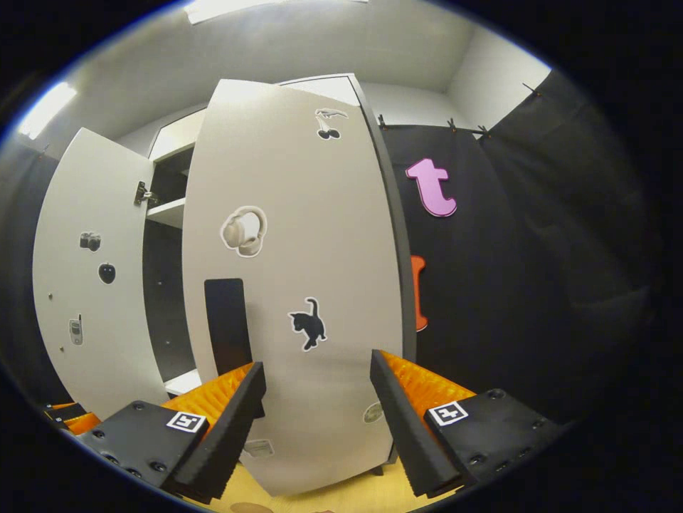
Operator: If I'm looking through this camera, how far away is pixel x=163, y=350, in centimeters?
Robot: approximately 37.3 centimeters
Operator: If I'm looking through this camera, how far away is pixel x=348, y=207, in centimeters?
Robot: approximately 27.0 centimeters
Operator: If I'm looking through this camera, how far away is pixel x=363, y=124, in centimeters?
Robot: approximately 32.2 centimeters
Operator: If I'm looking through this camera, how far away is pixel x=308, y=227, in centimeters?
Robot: approximately 24.0 centimeters
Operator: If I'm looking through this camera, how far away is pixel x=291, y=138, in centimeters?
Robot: approximately 24.8 centimeters
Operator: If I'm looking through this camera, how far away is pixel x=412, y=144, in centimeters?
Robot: approximately 86.9 centimeters
